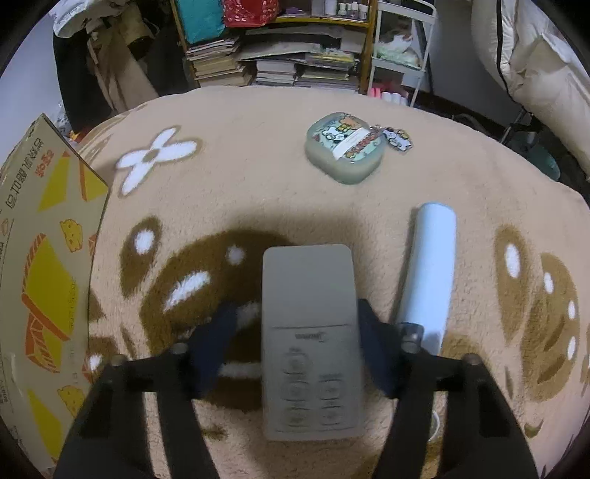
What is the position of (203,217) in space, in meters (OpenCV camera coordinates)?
(-0.062, -0.019, 0.146)

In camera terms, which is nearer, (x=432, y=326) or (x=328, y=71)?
(x=432, y=326)

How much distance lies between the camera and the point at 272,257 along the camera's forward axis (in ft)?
0.36

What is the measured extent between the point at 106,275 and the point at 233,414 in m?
0.13

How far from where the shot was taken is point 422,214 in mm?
130

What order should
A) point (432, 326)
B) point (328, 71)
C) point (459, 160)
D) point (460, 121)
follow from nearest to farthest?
point (432, 326)
point (459, 160)
point (328, 71)
point (460, 121)

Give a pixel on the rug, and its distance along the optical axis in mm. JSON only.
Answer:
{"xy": [240, 184], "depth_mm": 157}

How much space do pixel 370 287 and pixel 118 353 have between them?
173 millimetres

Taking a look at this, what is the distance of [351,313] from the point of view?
0.10 m

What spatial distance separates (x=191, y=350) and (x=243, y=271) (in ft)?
0.22

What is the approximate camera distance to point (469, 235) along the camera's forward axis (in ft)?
0.45

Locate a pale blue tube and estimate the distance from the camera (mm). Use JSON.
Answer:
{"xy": [430, 272], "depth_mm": 108}

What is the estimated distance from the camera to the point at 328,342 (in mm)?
92

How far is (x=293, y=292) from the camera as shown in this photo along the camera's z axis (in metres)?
0.10

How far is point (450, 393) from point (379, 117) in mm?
240

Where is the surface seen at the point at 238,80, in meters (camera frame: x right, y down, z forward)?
(-0.222, -0.635, 0.695)

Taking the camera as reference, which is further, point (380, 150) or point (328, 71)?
point (328, 71)

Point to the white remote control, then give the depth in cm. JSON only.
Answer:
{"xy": [310, 313], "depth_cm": 9.8}

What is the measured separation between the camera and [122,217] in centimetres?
14.7

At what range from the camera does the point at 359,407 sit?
0.08 m
